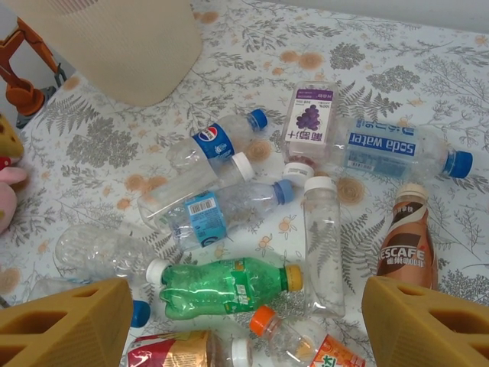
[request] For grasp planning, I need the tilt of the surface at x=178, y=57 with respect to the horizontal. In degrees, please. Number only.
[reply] 87
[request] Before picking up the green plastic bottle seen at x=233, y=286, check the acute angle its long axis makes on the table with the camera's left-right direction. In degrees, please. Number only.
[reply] 4
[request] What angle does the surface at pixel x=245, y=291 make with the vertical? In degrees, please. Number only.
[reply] 62
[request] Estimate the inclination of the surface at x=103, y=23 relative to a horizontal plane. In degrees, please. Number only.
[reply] 86
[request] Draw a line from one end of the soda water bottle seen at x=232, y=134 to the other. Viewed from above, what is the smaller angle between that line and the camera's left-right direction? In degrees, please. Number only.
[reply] 39
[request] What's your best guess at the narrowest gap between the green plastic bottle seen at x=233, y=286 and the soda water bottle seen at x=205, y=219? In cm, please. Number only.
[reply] 2.1
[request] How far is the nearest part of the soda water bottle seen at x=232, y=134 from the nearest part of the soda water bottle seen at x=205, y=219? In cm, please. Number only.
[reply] 5.1
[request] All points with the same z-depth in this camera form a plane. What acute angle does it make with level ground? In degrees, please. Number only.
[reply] 29
